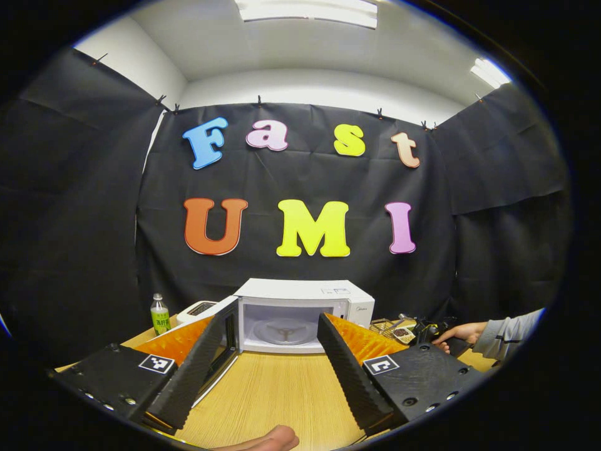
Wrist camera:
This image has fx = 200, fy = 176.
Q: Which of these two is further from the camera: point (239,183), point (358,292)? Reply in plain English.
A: Point (239,183) is further.
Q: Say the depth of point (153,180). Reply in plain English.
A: Around 820 mm.
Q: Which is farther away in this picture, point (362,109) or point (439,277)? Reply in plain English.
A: Point (362,109) is deeper.
